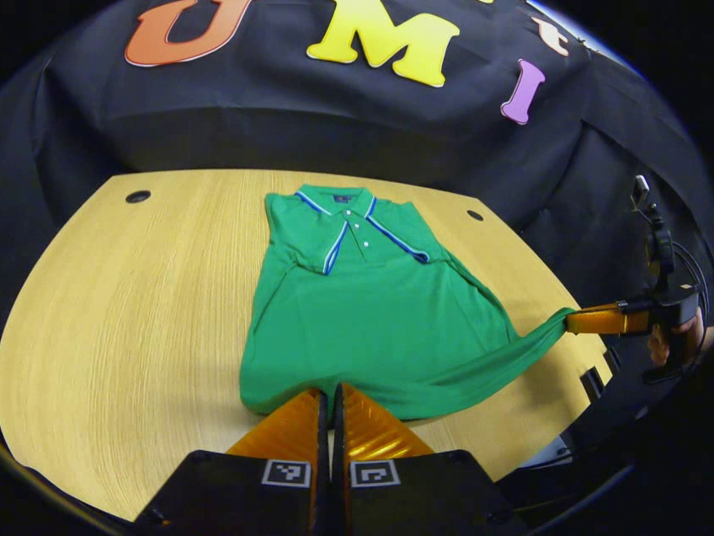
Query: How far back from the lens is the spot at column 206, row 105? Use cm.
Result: 40.0cm.
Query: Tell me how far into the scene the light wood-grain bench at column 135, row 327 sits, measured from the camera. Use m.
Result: 0.200m.
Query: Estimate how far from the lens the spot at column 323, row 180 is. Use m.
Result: 0.599m.
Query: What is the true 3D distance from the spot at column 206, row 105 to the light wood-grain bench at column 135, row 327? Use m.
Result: 0.508m.
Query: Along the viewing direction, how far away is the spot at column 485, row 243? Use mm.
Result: 556mm.
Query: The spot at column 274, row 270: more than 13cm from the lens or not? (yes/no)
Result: Yes.
